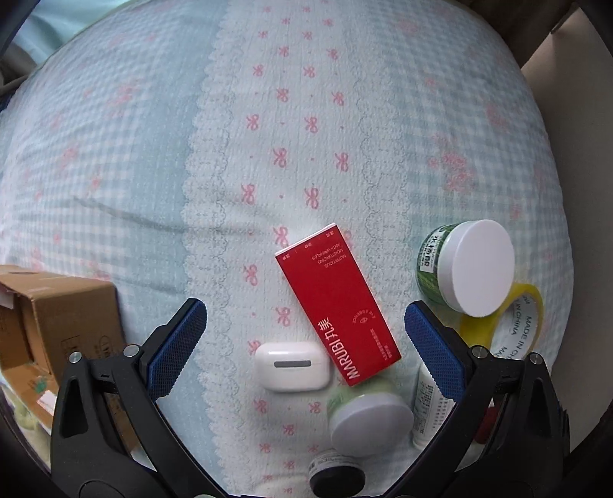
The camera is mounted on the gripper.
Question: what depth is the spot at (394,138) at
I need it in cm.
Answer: 18

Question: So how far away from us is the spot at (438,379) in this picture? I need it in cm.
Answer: 7

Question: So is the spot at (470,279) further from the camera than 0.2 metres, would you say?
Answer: nope

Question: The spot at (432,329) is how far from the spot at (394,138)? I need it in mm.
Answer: 159

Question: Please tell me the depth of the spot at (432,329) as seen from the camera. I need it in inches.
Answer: 3

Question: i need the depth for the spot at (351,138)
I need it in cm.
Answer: 18

